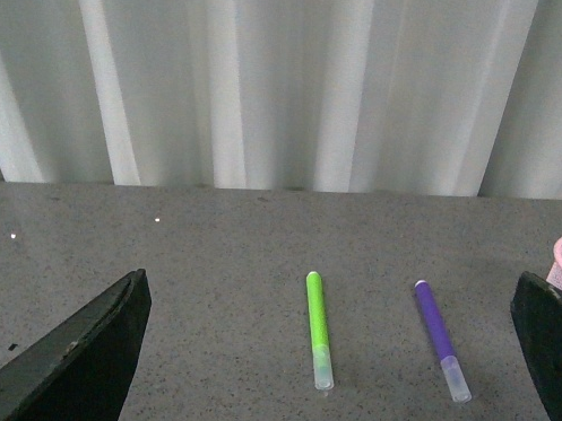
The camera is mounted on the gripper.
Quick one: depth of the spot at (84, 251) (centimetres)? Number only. 53
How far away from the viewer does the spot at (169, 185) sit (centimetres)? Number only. 68
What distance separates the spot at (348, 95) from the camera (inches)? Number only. 22
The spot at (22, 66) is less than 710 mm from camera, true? Yep.
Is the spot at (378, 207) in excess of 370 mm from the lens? Yep.
